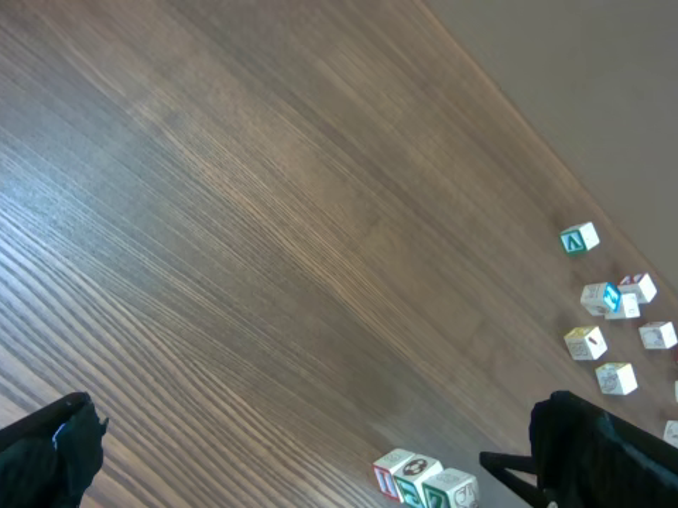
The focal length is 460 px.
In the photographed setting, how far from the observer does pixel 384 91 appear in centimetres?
50.9

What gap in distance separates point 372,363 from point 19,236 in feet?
1.000

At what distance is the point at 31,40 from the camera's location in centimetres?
34.4

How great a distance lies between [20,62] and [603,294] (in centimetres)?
64.7

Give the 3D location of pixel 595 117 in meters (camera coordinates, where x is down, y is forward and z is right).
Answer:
(-0.168, 0.572, 0.315)

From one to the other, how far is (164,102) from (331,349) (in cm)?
26.0

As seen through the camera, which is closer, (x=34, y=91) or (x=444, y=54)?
(x=34, y=91)

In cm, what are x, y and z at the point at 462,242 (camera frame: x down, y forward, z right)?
(-1.3, 51.9, 13.8)

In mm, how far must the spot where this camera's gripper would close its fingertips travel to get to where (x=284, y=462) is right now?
311

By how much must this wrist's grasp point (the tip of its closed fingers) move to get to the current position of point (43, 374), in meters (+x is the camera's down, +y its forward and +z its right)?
(0.049, 0.209, -0.198)

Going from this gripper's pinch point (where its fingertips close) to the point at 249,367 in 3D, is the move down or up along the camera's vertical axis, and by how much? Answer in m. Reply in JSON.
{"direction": "down", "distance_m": 0.059}

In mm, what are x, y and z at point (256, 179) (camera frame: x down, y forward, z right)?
(-67, 412, -75)

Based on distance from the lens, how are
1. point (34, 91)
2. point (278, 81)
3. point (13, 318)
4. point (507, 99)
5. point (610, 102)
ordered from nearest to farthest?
point (13, 318), point (34, 91), point (278, 81), point (610, 102), point (507, 99)

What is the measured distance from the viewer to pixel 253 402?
0.369 meters

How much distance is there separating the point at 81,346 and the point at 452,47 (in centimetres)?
53.0

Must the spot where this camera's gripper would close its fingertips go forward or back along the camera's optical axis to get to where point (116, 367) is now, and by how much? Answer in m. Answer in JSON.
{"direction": "forward", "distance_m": 0.232}

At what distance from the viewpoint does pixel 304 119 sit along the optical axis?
17.74 inches

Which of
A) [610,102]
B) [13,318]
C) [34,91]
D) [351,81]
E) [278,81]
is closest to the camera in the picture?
[13,318]

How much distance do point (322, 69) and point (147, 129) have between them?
19.4 cm

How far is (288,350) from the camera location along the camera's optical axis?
1.290 ft

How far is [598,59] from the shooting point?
52.0 centimetres

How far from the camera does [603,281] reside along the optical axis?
2.061 feet

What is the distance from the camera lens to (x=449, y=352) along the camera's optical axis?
0.477 m

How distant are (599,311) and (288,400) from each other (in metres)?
0.428

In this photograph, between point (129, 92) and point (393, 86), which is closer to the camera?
point (129, 92)

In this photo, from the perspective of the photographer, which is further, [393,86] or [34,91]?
[393,86]

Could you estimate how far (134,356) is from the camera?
33.4 centimetres
